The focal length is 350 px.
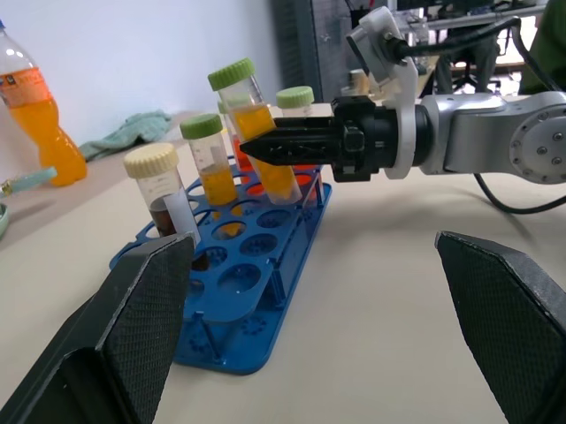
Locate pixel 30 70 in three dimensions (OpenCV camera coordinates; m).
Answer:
(-0.383, -0.213, 0.513)

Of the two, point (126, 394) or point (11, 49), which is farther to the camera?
point (11, 49)

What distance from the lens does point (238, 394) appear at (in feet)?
0.638

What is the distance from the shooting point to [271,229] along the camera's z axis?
261 mm

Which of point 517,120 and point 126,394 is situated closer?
point 126,394

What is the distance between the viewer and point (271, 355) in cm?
21.4

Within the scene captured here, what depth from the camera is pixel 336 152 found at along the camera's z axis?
25.8 cm

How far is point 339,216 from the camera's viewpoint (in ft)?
1.109

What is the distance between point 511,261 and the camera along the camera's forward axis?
73 millimetres

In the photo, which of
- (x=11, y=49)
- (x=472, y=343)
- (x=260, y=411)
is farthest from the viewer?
(x=11, y=49)

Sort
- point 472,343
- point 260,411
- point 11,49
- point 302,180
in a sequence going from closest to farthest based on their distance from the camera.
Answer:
point 472,343, point 260,411, point 302,180, point 11,49

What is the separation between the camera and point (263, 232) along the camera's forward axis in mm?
259

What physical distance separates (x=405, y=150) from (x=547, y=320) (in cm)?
21.2

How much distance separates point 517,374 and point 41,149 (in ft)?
2.208

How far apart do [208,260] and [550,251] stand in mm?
240

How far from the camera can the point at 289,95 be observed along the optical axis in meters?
0.324

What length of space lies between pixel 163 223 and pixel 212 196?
0.243ft

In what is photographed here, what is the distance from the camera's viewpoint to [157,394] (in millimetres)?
73

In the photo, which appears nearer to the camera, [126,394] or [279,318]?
[126,394]

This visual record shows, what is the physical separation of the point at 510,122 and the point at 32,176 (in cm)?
54.6

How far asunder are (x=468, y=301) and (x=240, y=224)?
0.696 ft

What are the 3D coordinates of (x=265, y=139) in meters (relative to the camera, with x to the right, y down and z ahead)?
(-0.015, -0.054, 0.259)

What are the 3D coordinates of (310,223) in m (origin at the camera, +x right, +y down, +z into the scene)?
(0.024, 0.010, 0.330)
